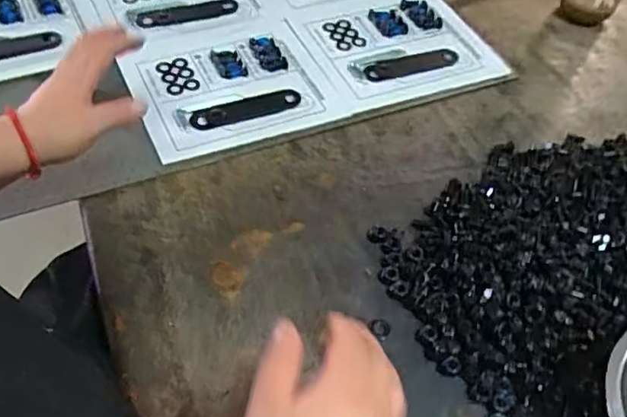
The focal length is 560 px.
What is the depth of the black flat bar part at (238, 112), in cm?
63.4
